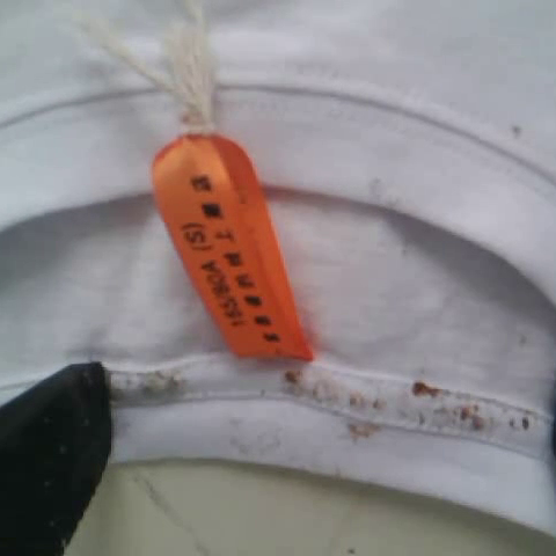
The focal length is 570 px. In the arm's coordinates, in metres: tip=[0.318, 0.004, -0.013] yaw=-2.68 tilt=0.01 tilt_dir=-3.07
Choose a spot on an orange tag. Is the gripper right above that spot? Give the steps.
Orange tag: pixel (233, 248)
Going straight down, the gripper lands at: (336, 400)
Gap right in the picture ≈ -0.018 m
Gap up in the picture ≈ 0.039 m
Picture right, in the arm's axes = (cos(yaw), sin(yaw)) = (cos(-2.68), sin(-2.68)) = (-0.895, -0.445)
Picture up, in the arm's axes = (-sin(yaw), cos(yaw)) = (0.445, -0.895)
Move = gap right × picture right + gap up × picture up = -0.018 × (-0.895, -0.445) + 0.039 × (0.445, -0.895) = (0.033, -0.027) m
Target = tip + move = (0.318, 0.004) + (0.033, -0.027) = (0.351, -0.023) m
Length of the move = √(0.033² + (-0.027)²) = 0.043 m
Lined up (within 0.02 m)? 0.043 ≥ 0.02, so no
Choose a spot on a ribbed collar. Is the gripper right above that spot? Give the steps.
Ribbed collar: pixel (447, 156)
Going straight down, the gripper lands at: (336, 400)
Gap right in the picture ≈ 0.020 m
Gap up in the picture ≈ 0.051 m
Picture right, in the arm's axes = (cos(yaw), sin(yaw)) = (cos(-2.68), sin(-2.68)) = (-0.895, -0.445)
Picture up, in the arm's axes = (-sin(yaw), cos(yaw)) = (0.445, -0.895)
Move = gap right × picture right + gap up × picture up = 0.020 × (-0.895, -0.445) + 0.051 × (0.445, -0.895) = (0.005, -0.055) m
Target = tip + move = (0.318, 0.004) + (0.005, -0.055) = (0.323, -0.051) m
Length of the move = √(0.005² + (-0.055)²) = 0.055 m
Lined up (within 0.02 m)? 0.055 ≥ 0.02, so no
